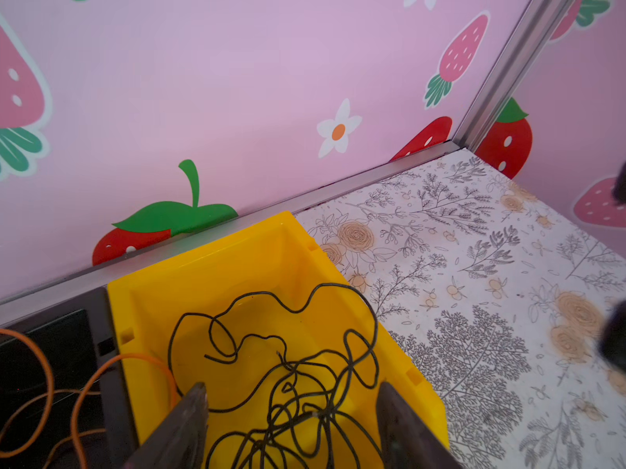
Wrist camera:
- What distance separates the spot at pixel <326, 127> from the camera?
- The depth is 300 mm.
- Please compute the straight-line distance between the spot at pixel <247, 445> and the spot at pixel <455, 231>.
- Approximately 287 mm.
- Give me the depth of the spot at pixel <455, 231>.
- It's about 315 mm away.
